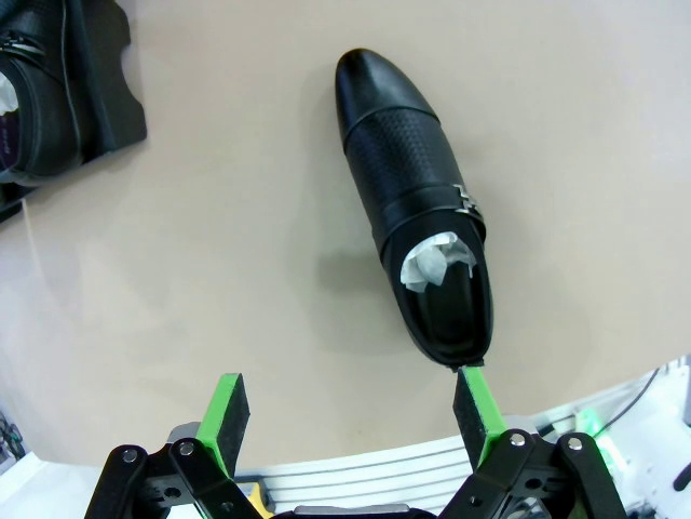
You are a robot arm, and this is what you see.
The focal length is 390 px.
distance from camera to the surface at (78,371): 421 millimetres
distance camera to the surface at (392,418): 388 millimetres
the surface at (365,373) depth estimate: 381 millimetres
line length the surface at (255,101) to the surface at (392,418): 346 millimetres
